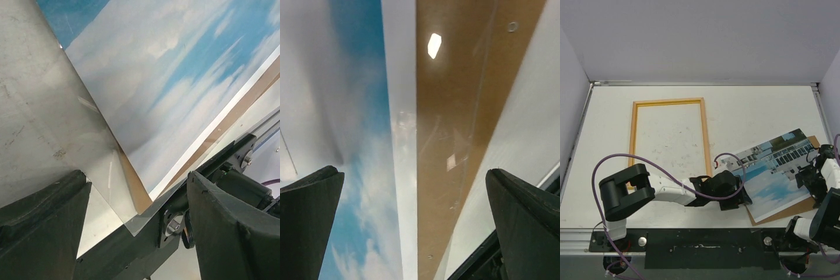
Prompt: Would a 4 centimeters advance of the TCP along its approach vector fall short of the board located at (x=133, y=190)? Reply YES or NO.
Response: NO

